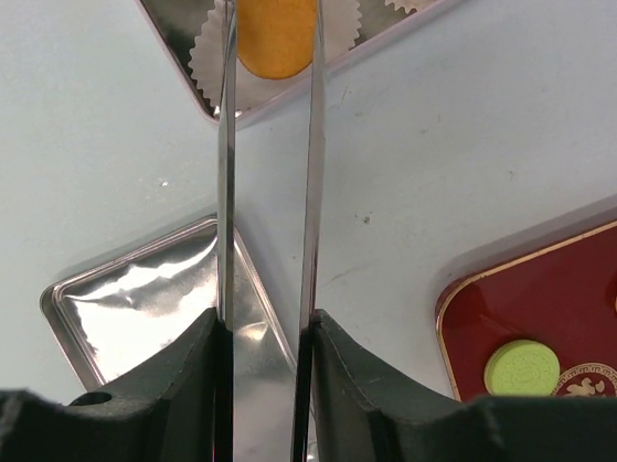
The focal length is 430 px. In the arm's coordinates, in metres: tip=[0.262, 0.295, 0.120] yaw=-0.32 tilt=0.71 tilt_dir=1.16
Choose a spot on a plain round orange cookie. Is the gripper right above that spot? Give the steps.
Plain round orange cookie: at (275, 31)
Spot straight below the gripper: (255, 264)
Gap right in the image ≈ 0.008 m
Gap up in the image ≈ 0.106 m
Image right, in the arm's axes = (cos(yaw), sin(yaw)) = (cos(-0.32), sin(-0.32)) = (0.949, -0.315)
Image up, in the arm's axes = (-sin(yaw), cos(yaw)) = (0.315, 0.949)
Move = gap right × image right + gap up × image up = 0.008 × (0.949, -0.315) + 0.106 × (0.315, 0.949) = (0.041, 0.098) m
Target = tip + move = (0.262, 0.295) + (0.041, 0.098) = (0.303, 0.393) m
Distance to move = √(0.041² + 0.098²) = 0.106 m
Lined up (within 0.02 m)? 0.106 ≥ 0.02, so no
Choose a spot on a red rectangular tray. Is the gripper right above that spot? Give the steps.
Red rectangular tray: at (468, 320)
Spot straight below the gripper: (255, 264)
Gap right in the image ≈ 0.129 m
Gap up in the image ≈ -0.037 m
Image right, in the arm's axes = (cos(yaw), sin(yaw)) = (cos(-0.32), sin(-0.32)) = (0.949, -0.315)
Image up, in the arm's axes = (-sin(yaw), cos(yaw)) = (0.315, 0.949)
Move = gap right × image right + gap up × image up = 0.129 × (0.949, -0.315) + (-0.037) × (0.315, 0.949) = (0.111, -0.076) m
Target = tip + move = (0.262, 0.295) + (0.111, -0.076) = (0.373, 0.219) m
Distance to move = √(0.111² + (-0.076)²) = 0.135 m
Lined up (within 0.02 m)? 0.135 ≥ 0.02, so no
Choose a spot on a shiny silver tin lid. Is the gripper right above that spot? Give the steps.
Shiny silver tin lid: at (159, 314)
Spot straight below the gripper: (255, 264)
Gap right in the image ≈ -0.057 m
Gap up in the image ≈ -0.029 m
Image right, in the arm's axes = (cos(yaw), sin(yaw)) = (cos(-0.32), sin(-0.32)) = (0.949, -0.315)
Image up, in the arm's axes = (-sin(yaw), cos(yaw)) = (0.315, 0.949)
Move = gap right × image right + gap up × image up = -0.057 × (0.949, -0.315) + (-0.029) × (0.315, 0.949) = (-0.063, -0.010) m
Target = tip + move = (0.262, 0.295) + (-0.063, -0.010) = (0.199, 0.285) m
Distance to move = √((-0.063)² + (-0.010)²) = 0.064 m
Lined up (within 0.02 m)? 0.064 ≥ 0.02, so no
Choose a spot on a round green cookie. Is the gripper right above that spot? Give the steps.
Round green cookie: at (520, 367)
Spot straight below the gripper: (255, 264)
Gap right in the image ≈ 0.161 m
Gap up in the image ≈ -0.067 m
Image right, in the arm's axes = (cos(yaw), sin(yaw)) = (cos(-0.32), sin(-0.32)) = (0.949, -0.315)
Image up, in the arm's axes = (-sin(yaw), cos(yaw)) = (0.315, 0.949)
Move = gap right × image right + gap up × image up = 0.161 × (0.949, -0.315) + (-0.067) × (0.315, 0.949) = (0.132, -0.114) m
Target = tip + move = (0.262, 0.295) + (0.132, -0.114) = (0.394, 0.181) m
Distance to move = √(0.132² + (-0.114)²) = 0.174 m
Lined up (within 0.02 m)? 0.174 ≥ 0.02, so no
